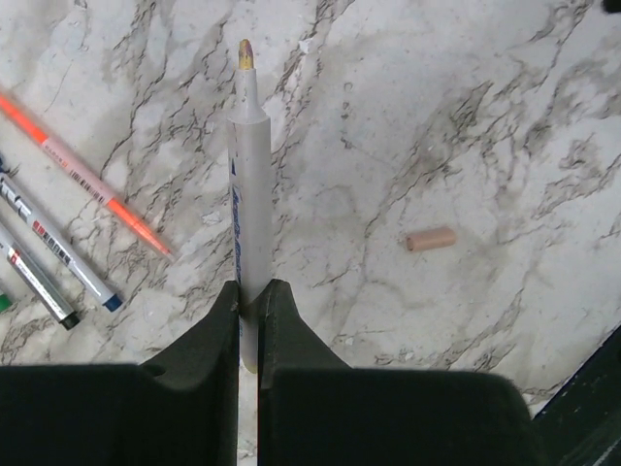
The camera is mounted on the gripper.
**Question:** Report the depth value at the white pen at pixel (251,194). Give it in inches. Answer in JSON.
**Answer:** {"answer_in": 4.9}

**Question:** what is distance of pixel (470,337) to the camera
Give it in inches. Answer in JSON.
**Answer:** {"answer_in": 12.2}

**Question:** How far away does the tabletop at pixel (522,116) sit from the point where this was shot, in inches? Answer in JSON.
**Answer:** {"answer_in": 12.0}

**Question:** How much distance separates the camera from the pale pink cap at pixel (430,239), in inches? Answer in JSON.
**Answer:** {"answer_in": 11.4}

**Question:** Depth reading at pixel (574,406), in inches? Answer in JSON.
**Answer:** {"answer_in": 13.1}

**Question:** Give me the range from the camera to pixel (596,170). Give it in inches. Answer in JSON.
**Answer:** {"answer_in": 12.6}

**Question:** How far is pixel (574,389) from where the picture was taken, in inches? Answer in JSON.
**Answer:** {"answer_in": 13.1}

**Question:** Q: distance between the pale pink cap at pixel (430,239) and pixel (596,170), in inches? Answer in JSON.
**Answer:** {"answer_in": 5.5}

